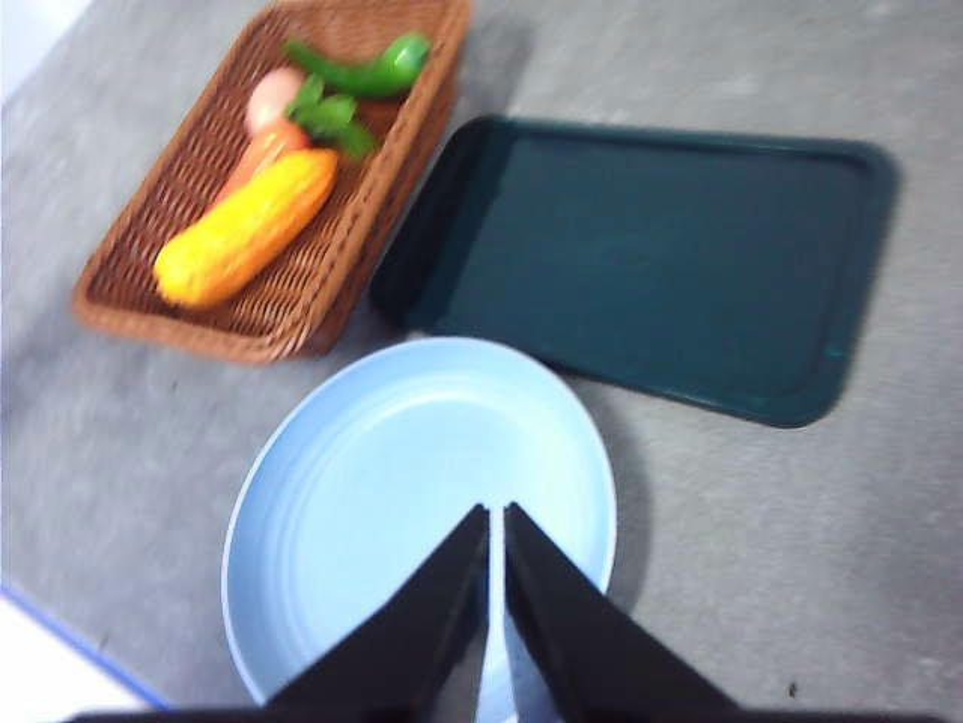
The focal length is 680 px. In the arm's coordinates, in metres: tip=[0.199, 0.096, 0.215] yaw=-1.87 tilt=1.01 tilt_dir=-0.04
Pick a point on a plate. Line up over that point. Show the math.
Plate: pixel (432, 428)
Spot straight below the gripper: (671, 682)
Offset right in the image ≈ -0.106 m
Offset up in the image ≈ 0.126 m
Image right, in the arm's axes = (cos(yaw), sin(yaw)) = (cos(-1.87), sin(-1.87)) = (-0.295, -0.956)
Image up, in the arm's axes = (-sin(yaw), cos(yaw)) = (0.956, -0.295)
Move = offset right * image right + offset up * image up = -0.106 * (-0.295, -0.956) + 0.126 * (0.956, -0.295) = (0.152, 0.064) m
New position = tip + move = (0.199, 0.096) + (0.152, 0.064) = (0.351, 0.160) m
Distance to move = sqrt(0.152^2 + 0.064^2) = 0.165 m
Lined up before moving (within 0.02 m)? 0.165 >= 0.02, so no
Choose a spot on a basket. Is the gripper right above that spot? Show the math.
Basket: pixel (115, 289)
Spot straight below the gripper: (671, 682)
Offset right in the image ≈ -0.305 m
Offset up in the image ≈ 0.233 m
Image right, in the arm's axes = (cos(yaw), sin(yaw)) = (cos(-1.87), sin(-1.87)) = (-0.295, -0.956)
Image up, in the arm's axes = (-sin(yaw), cos(yaw)) = (0.956, -0.295)
Move = offset right * image right + offset up * image up = -0.305 * (-0.295, -0.956) + 0.233 * (0.956, -0.295) = (0.313, 0.223) m
New position = tip + move = (0.199, 0.096) + (0.313, 0.223) = (0.512, 0.319) m
Distance to move = sqrt(0.313^2 + 0.223^2) = 0.384 m
Lined up (within 0.02 m)? 0.384 >= 0.02, so no
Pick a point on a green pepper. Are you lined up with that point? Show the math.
Green pepper: pixel (385, 76)
Spot straight below the gripper: (671, 682)
Offset right in the image ≈ -0.117 m
Offset up in the image ≈ 0.346 m
Image right, in the arm's axes = (cos(yaw), sin(yaw)) = (cos(-1.87), sin(-1.87)) = (-0.295, -0.956)
Image up, in the arm's axes = (-sin(yaw), cos(yaw)) = (0.956, -0.295)
Move = offset right * image right + offset up * image up = -0.117 * (-0.295, -0.956) + 0.346 * (0.956, -0.295) = (0.365, 0.010) m
New position = tip + move = (0.199, 0.096) + (0.365, 0.010) = (0.564, 0.106) m
Distance to move = sqrt(0.365^2 + 0.010^2) = 0.365 m
Lined up (within 0.02 m)? 0.365 >= 0.02, so no
